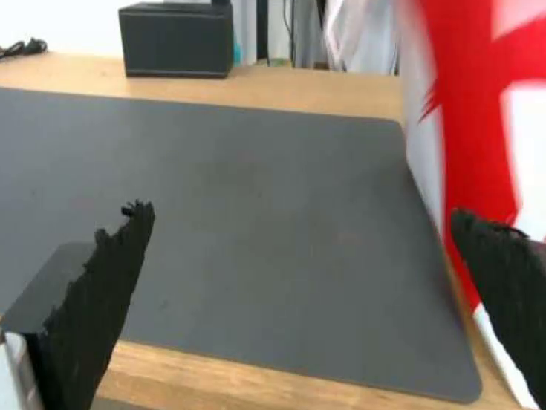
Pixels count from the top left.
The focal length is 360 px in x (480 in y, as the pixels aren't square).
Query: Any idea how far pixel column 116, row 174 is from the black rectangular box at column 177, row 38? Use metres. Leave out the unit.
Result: 0.356
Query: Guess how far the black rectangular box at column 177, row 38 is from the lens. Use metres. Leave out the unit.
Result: 0.694
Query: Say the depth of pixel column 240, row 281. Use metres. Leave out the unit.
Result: 0.287
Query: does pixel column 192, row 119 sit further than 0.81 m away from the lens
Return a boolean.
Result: False
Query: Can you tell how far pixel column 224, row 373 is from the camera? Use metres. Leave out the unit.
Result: 0.228
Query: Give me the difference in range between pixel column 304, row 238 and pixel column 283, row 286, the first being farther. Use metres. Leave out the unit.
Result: 0.047
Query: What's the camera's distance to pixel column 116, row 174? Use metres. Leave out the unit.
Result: 0.407
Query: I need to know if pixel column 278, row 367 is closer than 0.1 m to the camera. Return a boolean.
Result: False
